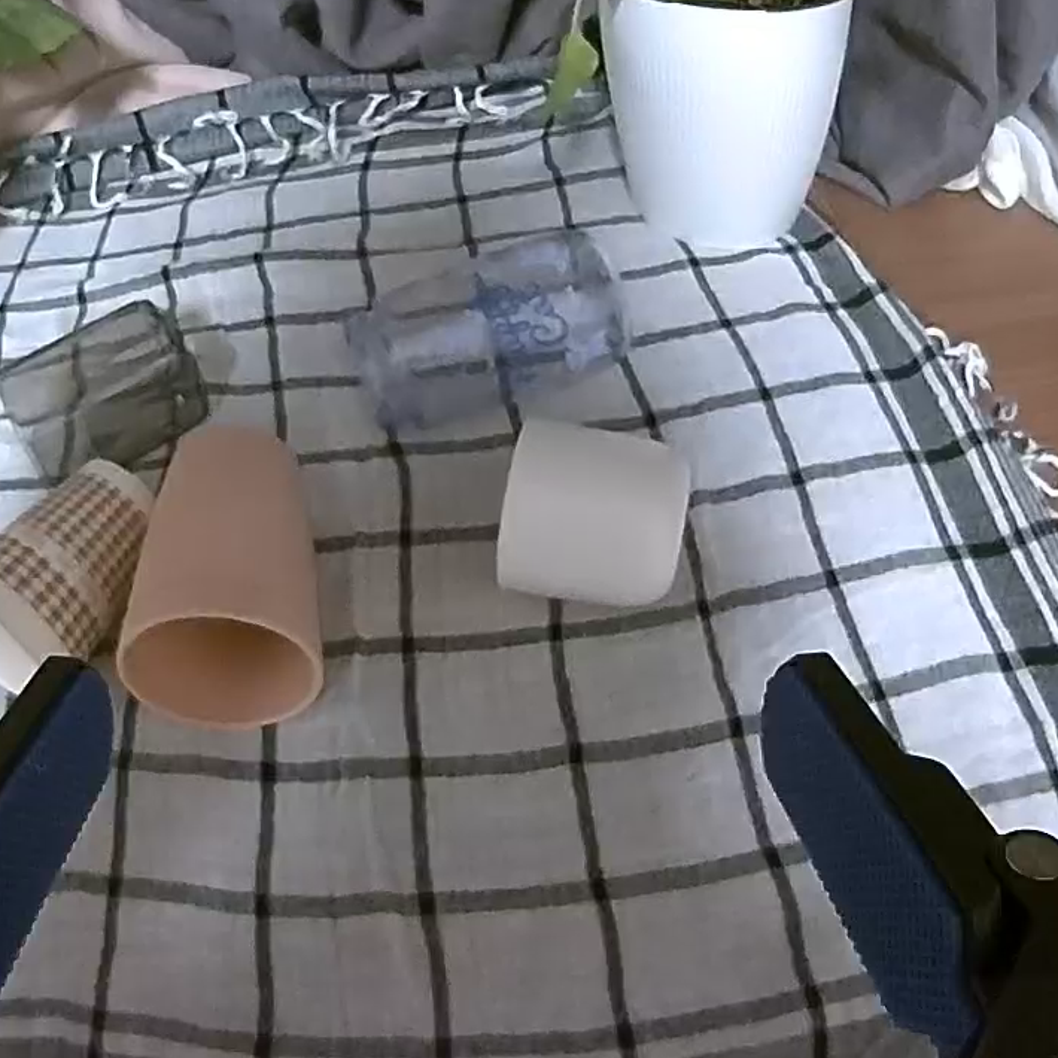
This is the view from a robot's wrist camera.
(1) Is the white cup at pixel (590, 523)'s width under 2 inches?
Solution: No.
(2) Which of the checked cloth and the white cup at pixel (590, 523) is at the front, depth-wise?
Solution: checked cloth
